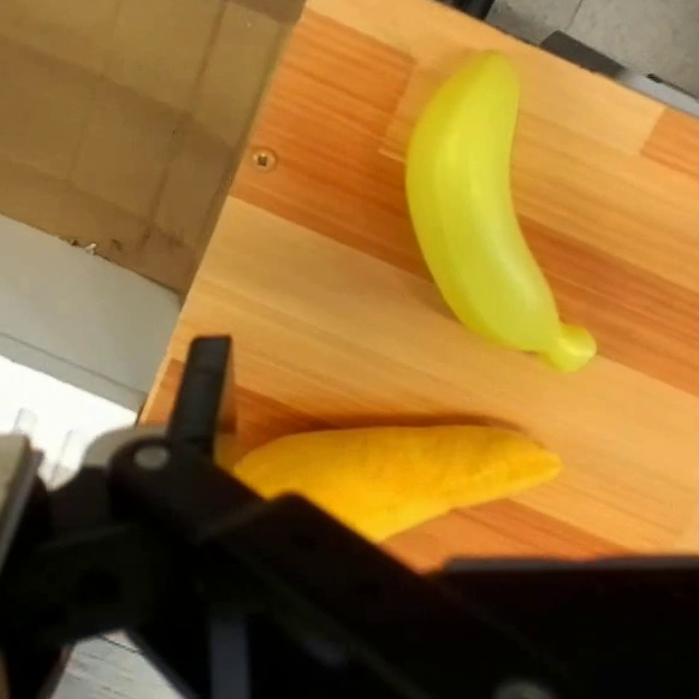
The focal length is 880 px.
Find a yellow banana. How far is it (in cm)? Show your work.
Pixel: (485, 270)
Endpoints: (445, 82), (523, 350)
Size in pixels = sqrt((523 - 445)^2 + (350 - 82)^2) = 279 px
Actual size ≈ 8.2 cm
Depth = focal length * actual size / size in pixels = 880 * 8.2 / 279 = 25.9 cm
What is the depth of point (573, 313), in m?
0.28
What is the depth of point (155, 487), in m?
0.10
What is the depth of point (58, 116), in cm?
36.3
